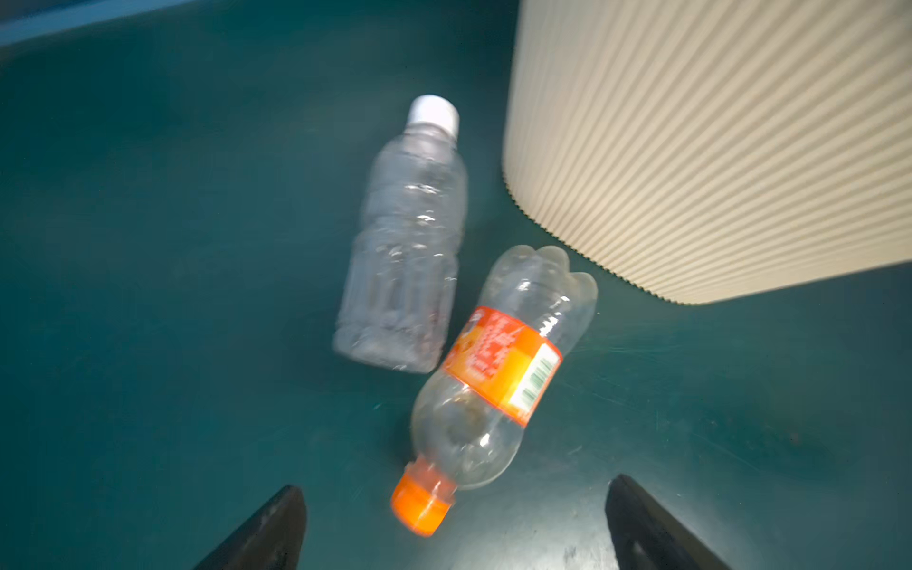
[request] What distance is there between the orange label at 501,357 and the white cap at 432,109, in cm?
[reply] 14.9cm.
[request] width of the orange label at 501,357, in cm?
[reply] 5.1cm.
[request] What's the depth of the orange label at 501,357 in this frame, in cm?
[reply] 16.0cm.
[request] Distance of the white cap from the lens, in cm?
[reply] 20.0cm.
